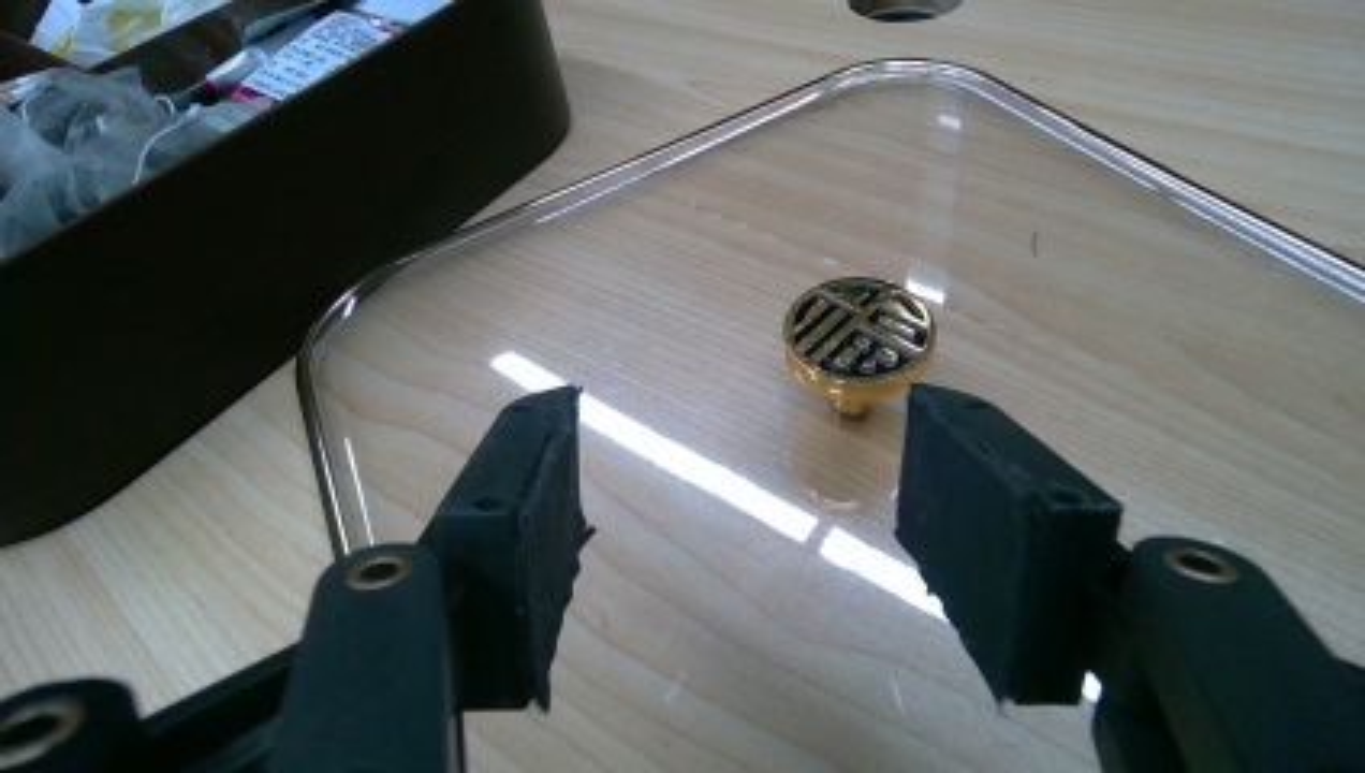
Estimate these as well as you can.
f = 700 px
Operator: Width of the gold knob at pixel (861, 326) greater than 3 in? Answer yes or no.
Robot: no
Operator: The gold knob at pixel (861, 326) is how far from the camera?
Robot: ~15.3 cm
